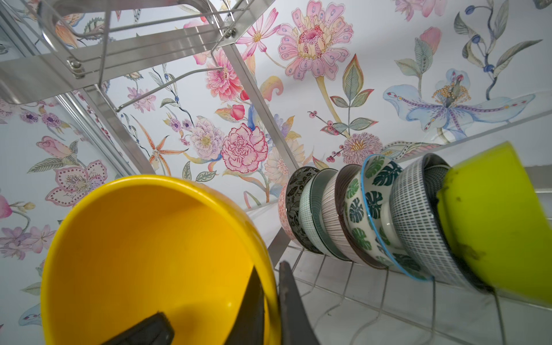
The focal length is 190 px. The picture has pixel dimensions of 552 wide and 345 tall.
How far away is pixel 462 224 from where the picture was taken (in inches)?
5.58

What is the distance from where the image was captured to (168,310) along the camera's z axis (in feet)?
0.400

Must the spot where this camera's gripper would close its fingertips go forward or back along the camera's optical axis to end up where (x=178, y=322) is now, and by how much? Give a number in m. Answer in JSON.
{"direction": "forward", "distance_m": 0.026}

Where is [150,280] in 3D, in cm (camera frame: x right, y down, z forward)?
(-7.5, 7.0, 12.3)

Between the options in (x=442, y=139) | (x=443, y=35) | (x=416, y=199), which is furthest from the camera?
(x=442, y=139)

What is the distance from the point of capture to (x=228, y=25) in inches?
11.16

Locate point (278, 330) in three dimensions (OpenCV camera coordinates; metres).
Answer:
(0.003, 0.058, 0.071)

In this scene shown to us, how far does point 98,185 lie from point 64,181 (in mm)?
80

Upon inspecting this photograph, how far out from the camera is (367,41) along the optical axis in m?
0.385

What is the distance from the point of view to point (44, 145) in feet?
1.802

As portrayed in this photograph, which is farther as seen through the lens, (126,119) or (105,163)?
(105,163)

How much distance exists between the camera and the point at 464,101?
1.262ft

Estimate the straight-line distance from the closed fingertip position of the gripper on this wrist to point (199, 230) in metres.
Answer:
0.054

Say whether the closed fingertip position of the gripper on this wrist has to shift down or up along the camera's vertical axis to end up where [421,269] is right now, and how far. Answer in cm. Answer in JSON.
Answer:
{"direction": "down", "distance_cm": 3.8}

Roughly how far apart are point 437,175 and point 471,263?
8.2cm

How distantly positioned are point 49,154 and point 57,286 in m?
0.706

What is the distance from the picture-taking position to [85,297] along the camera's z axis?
100 mm

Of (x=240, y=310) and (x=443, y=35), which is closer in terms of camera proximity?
(x=240, y=310)

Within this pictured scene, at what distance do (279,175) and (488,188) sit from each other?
1.463 feet

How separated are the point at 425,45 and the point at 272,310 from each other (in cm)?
49.1

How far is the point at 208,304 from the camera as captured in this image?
0.407ft

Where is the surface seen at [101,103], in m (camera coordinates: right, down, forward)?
(-0.153, -0.052, 0.176)

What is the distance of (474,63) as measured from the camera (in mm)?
357

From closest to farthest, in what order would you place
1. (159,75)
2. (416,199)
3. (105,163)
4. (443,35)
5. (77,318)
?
(77,318)
(416,199)
(443,35)
(159,75)
(105,163)

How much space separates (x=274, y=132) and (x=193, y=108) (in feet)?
1.033

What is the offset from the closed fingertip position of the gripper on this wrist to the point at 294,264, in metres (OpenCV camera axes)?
(0.039, 0.090, 0.191)

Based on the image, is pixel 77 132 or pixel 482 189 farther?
pixel 77 132
